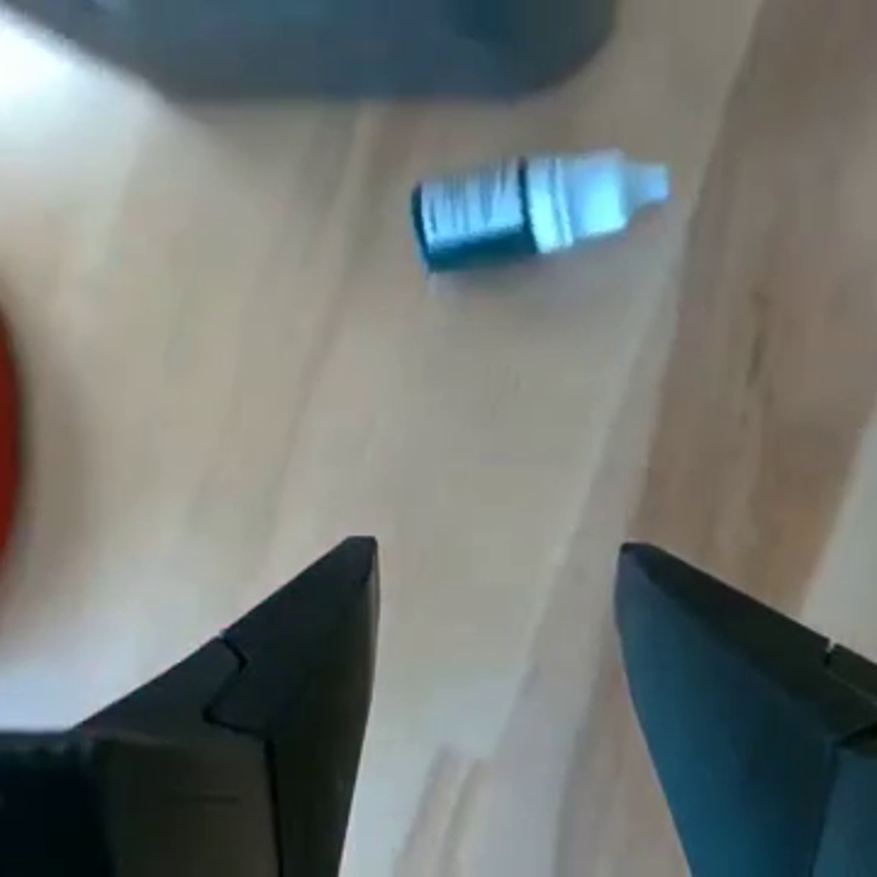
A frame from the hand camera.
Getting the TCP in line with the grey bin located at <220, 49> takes 5.4cm to the left and 7.6cm up.
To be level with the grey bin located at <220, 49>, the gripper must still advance 7.7cm.
